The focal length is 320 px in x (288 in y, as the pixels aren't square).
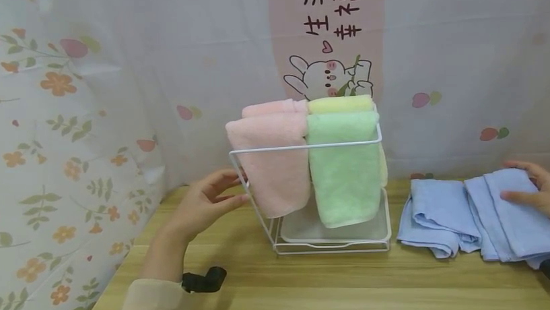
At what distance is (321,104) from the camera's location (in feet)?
1.49

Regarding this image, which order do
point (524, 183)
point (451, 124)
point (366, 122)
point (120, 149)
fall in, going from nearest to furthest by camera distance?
1. point (366, 122)
2. point (524, 183)
3. point (451, 124)
4. point (120, 149)

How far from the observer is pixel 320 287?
0.49 meters

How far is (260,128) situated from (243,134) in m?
0.03

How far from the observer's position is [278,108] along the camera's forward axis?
466 millimetres

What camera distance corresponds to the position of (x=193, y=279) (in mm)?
437

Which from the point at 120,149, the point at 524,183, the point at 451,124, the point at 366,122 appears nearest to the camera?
the point at 366,122

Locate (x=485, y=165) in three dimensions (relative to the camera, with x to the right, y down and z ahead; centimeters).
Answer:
(43.4, 2.3, 59.6)

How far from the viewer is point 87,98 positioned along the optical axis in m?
0.56

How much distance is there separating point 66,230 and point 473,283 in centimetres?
63.7

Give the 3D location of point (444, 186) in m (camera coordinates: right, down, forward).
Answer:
(0.316, 0.065, 0.552)

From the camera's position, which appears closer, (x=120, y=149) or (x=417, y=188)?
(x=417, y=188)

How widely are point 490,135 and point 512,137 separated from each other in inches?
1.68

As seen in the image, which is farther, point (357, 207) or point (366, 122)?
point (357, 207)

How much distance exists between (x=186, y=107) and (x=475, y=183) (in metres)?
0.54

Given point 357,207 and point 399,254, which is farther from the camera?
point 399,254

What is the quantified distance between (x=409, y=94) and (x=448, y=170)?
0.753 ft

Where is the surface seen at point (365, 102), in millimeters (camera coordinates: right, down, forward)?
(126, -81, 433)

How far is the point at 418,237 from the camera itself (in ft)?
1.61

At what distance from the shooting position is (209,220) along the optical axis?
443 mm

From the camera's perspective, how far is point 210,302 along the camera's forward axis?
51.7 centimetres

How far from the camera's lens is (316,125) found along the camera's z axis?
409 millimetres

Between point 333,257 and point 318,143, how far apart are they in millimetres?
251
